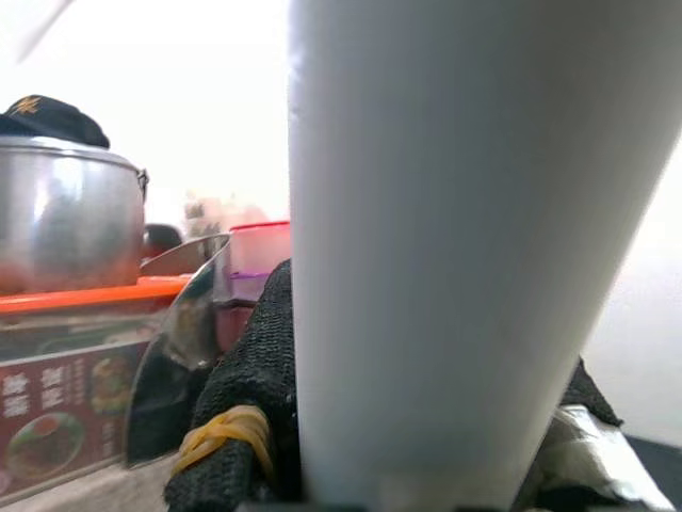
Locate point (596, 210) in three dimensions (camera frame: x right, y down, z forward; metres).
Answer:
(0.032, -0.005, 0.054)

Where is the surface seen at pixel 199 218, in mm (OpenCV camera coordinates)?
(-399, -88, 1226)

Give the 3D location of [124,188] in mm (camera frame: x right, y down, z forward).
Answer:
(-381, -107, 759)

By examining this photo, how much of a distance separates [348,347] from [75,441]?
29.01 inches

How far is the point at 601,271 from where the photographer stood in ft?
0.197

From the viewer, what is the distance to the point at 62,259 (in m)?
0.680

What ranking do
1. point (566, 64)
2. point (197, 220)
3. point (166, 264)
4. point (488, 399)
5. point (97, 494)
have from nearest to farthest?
point (566, 64) < point (488, 399) < point (97, 494) < point (166, 264) < point (197, 220)

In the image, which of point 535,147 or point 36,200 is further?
point 36,200

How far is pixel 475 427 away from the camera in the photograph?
0.067 meters

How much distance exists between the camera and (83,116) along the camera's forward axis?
828 mm

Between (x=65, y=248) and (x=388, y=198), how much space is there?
769mm

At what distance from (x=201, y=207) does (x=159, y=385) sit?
2.043ft

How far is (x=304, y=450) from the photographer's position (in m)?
0.076

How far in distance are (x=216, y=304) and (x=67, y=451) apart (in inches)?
13.09

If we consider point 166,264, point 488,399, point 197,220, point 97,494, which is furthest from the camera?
point 197,220

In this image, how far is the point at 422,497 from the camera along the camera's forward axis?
0.236ft

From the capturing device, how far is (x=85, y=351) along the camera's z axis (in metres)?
0.643

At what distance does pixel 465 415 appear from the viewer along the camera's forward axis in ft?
0.216

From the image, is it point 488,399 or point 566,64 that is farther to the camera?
point 488,399

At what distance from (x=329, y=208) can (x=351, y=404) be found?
3.2 centimetres

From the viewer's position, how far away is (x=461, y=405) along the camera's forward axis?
0.213 ft

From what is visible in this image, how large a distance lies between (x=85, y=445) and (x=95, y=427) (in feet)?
0.086

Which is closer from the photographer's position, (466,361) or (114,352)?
(466,361)
